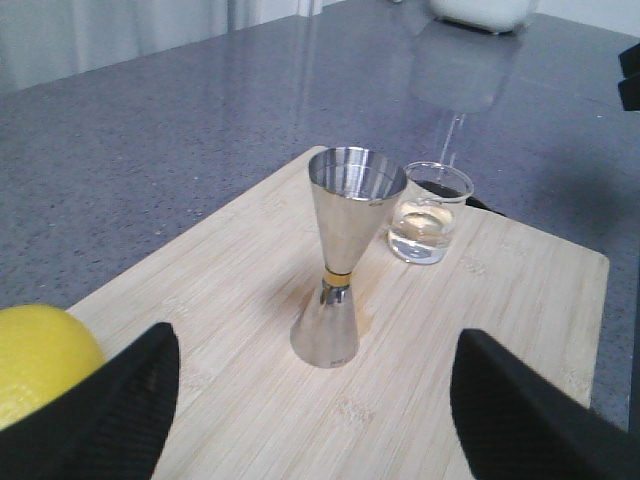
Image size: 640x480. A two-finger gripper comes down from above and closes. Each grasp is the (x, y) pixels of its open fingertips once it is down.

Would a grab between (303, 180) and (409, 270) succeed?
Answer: Yes

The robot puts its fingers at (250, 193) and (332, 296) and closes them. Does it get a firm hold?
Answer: No

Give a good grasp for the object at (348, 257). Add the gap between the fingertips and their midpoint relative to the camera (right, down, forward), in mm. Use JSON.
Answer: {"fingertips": [[281, 207], [417, 235]], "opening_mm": 70, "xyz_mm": [14, 1, 249]}

